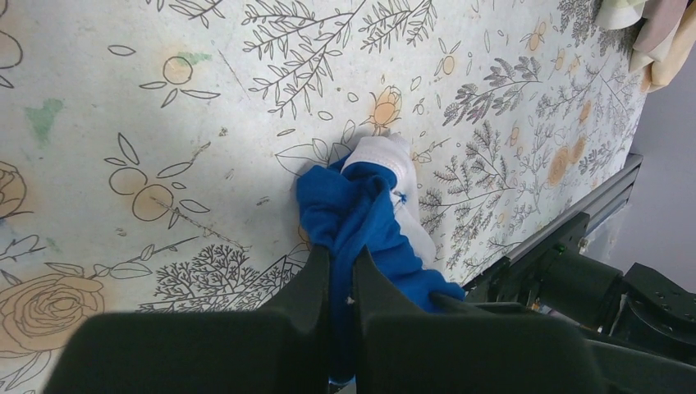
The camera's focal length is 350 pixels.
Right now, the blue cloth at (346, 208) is 1.8 cm from the gripper tips.
